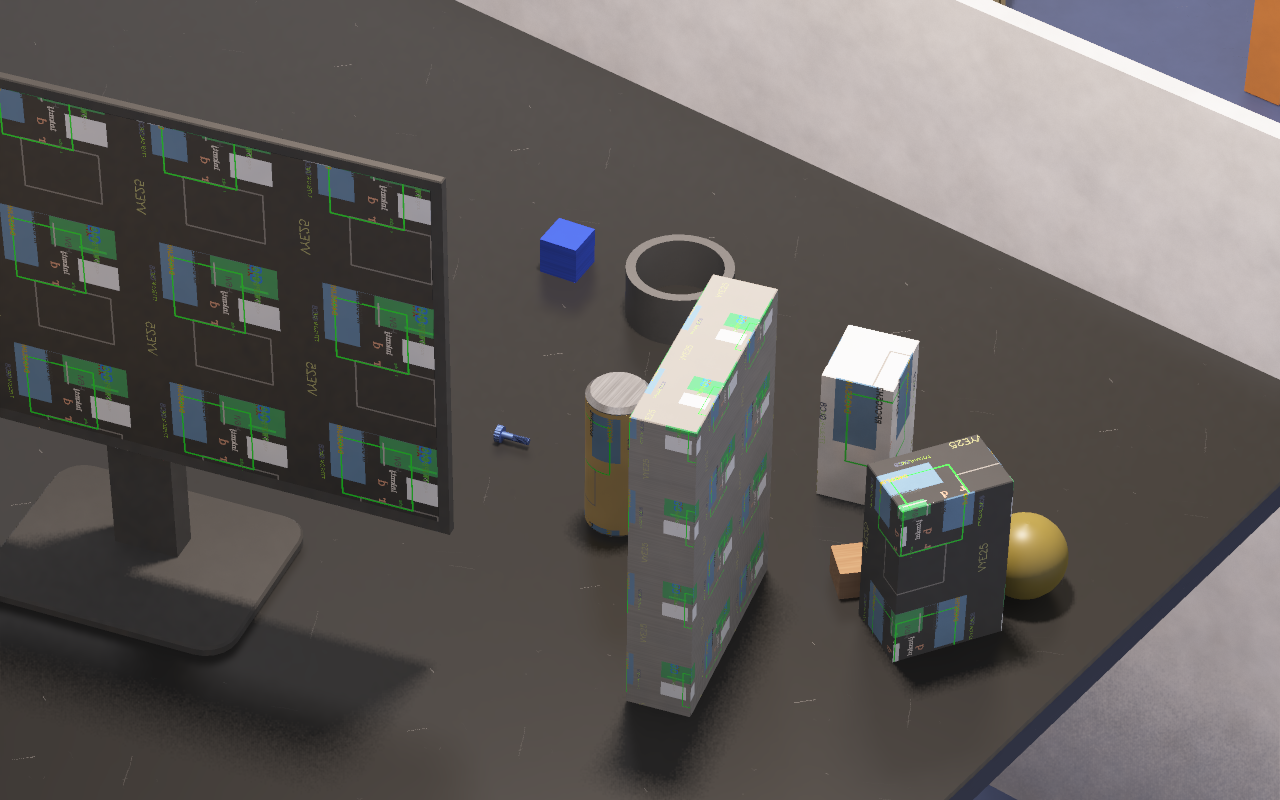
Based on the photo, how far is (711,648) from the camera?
10.819ft

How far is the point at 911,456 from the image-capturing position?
3287 mm

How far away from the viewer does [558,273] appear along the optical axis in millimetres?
3710

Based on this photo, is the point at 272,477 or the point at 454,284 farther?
the point at 454,284

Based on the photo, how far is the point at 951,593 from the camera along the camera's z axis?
331.3cm

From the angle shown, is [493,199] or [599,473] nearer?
[599,473]

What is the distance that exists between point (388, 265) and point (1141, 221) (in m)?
0.93

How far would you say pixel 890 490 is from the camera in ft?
10.68

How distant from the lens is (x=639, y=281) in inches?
142.93

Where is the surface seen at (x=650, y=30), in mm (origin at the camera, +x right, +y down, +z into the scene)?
(10, -352, 4091)

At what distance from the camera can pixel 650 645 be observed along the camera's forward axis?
10.666ft

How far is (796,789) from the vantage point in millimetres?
3223

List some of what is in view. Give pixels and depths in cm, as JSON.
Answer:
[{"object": "monitor", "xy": [209, 354], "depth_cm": 324.4}, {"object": "can", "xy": [609, 450], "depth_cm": 338.5}]

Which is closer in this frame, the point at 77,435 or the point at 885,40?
the point at 77,435

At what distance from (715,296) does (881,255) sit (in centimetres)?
53.5

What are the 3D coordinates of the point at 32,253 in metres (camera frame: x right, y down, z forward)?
(-0.460, -0.111, 3.248)

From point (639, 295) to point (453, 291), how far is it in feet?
0.57

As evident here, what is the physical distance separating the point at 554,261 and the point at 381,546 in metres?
0.38
